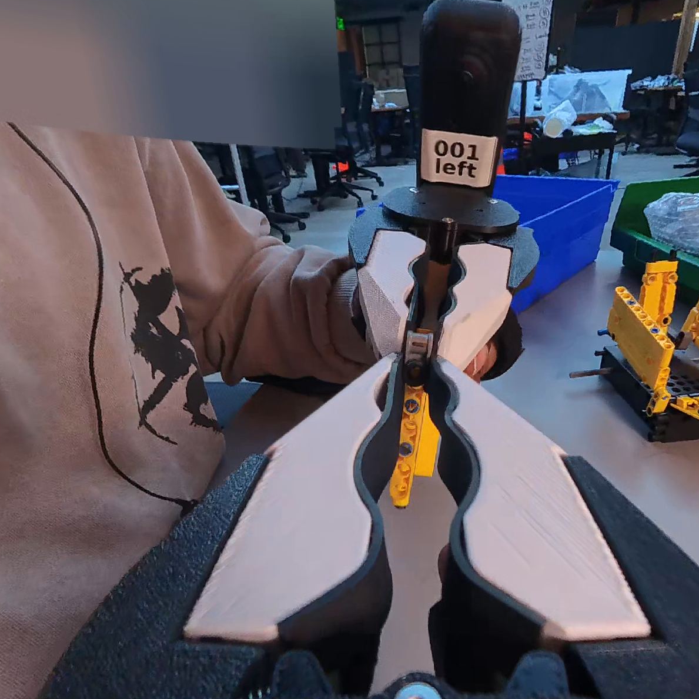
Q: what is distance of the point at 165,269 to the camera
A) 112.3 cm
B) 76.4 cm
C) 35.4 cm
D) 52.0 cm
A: C) 35.4 cm
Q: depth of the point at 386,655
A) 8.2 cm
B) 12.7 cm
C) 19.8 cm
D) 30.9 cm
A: C) 19.8 cm
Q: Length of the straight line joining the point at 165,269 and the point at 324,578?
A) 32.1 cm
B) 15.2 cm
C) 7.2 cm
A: A) 32.1 cm
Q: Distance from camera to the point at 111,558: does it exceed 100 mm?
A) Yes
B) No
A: A) Yes
